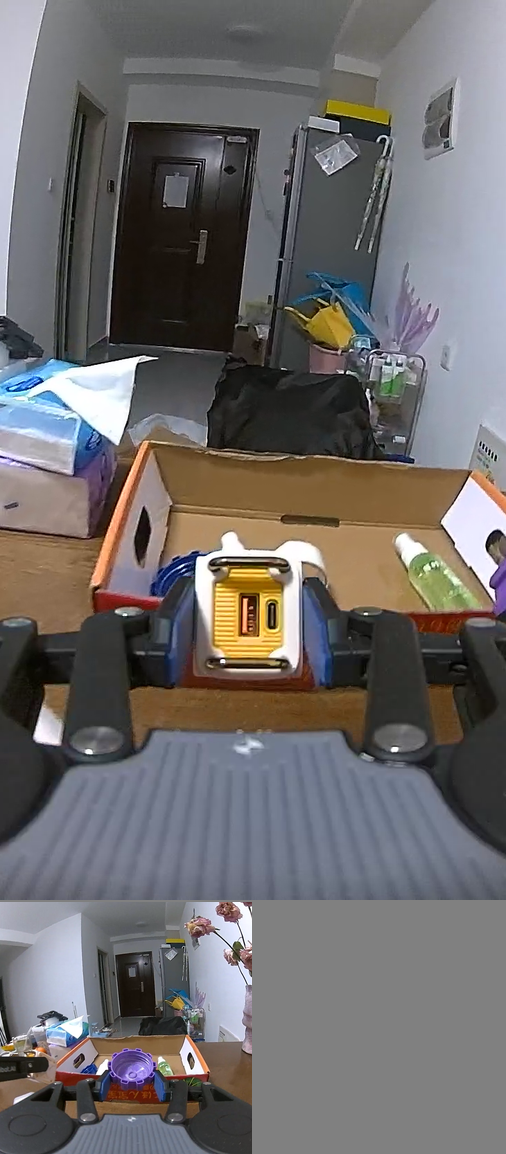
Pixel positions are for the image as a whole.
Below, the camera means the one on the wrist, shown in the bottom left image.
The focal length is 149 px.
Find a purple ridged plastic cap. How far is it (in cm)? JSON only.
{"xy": [132, 1072], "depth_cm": 15.2}
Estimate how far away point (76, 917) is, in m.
2.08
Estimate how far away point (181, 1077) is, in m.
0.24
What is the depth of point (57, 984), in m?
2.59
